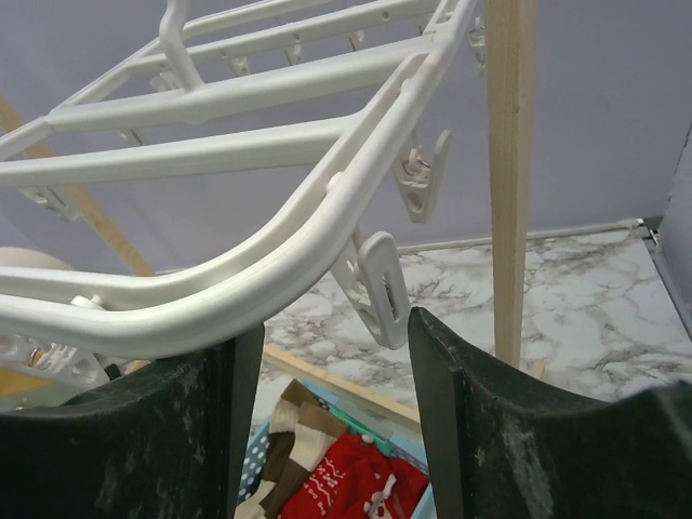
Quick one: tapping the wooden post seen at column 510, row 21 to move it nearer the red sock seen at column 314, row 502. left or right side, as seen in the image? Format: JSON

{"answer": "right"}

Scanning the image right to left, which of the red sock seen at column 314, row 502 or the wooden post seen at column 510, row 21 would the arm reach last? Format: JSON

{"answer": "the red sock"}

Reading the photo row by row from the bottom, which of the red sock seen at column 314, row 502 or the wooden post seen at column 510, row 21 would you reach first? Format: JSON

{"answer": "the red sock"}

